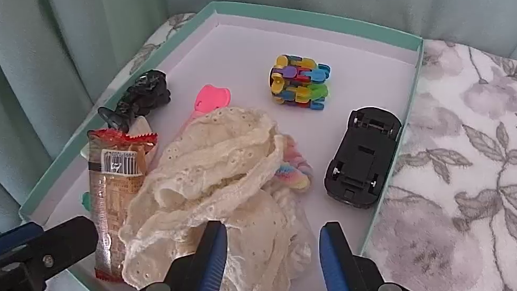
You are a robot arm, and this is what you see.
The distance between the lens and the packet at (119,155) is 6.4 in.
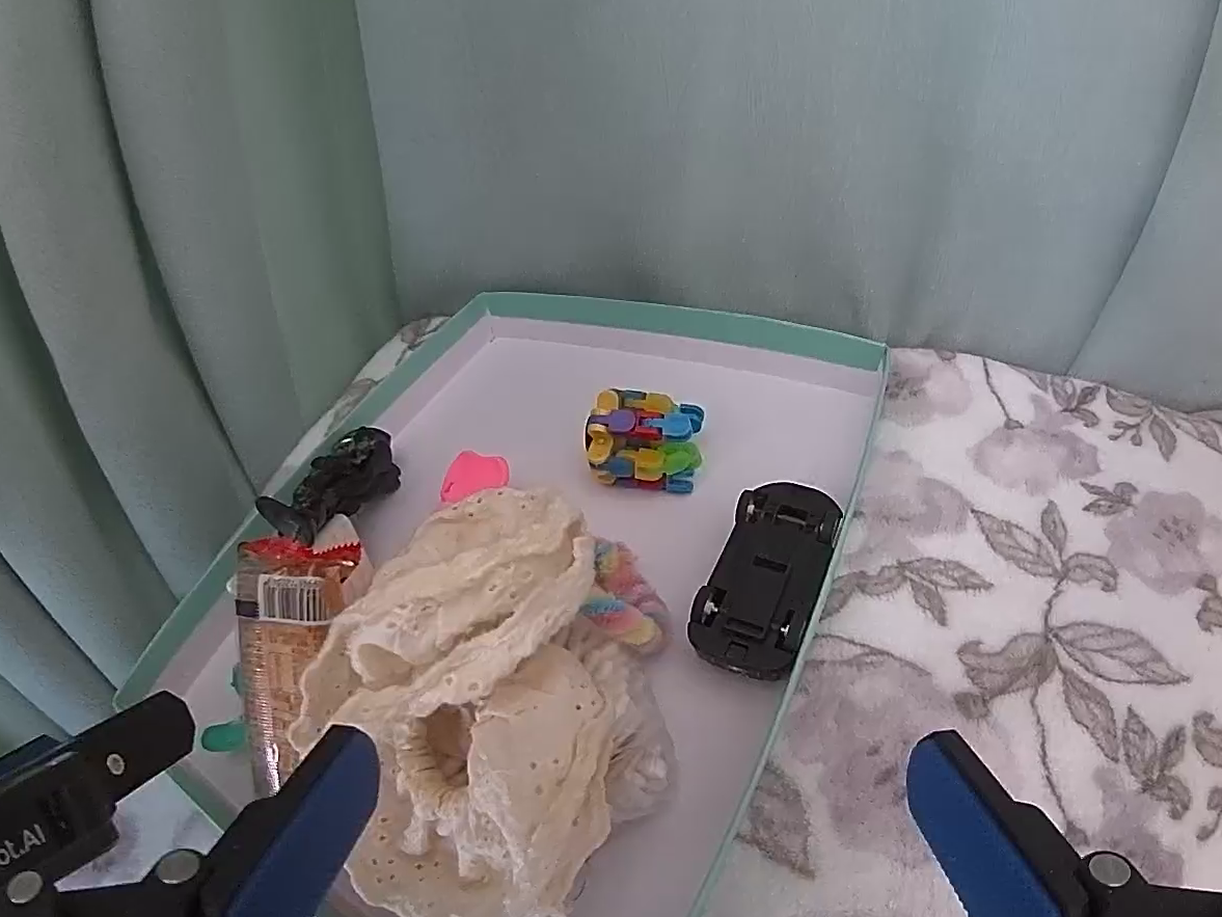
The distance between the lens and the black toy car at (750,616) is 7.3 in.
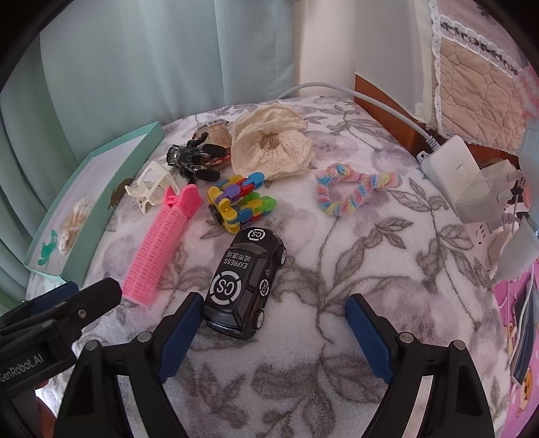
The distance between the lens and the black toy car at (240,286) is 4.1 in.
